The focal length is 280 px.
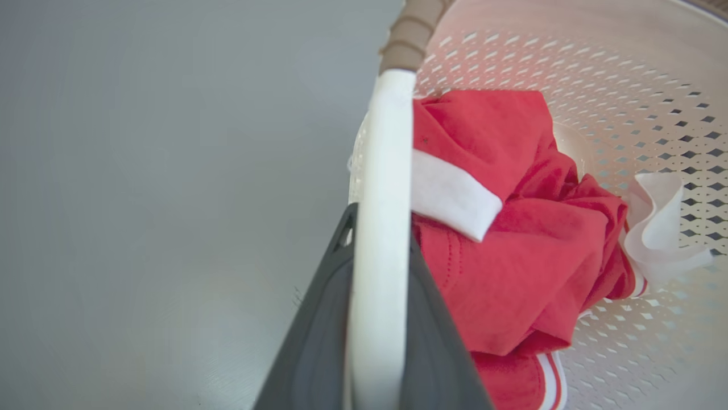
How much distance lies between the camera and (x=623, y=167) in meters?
0.230
